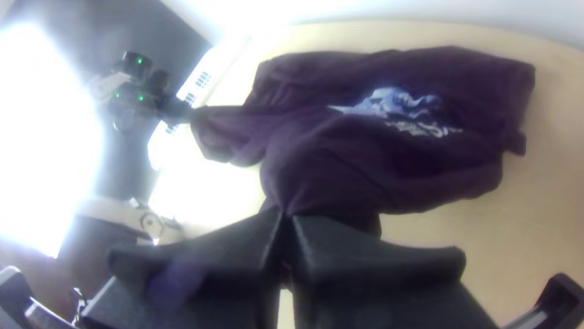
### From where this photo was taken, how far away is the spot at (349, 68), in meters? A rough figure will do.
around 0.44 meters

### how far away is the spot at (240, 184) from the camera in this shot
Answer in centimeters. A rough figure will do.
around 52 centimeters

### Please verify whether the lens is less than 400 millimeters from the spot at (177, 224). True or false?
false

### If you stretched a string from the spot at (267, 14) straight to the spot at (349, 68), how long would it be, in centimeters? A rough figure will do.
around 66 centimeters

